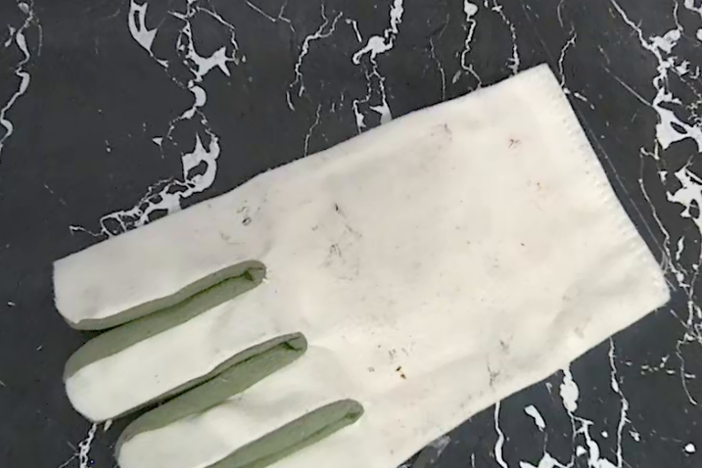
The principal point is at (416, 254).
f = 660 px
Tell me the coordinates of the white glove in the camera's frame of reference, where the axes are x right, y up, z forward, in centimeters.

(-2.4, -2.3, 28.8)

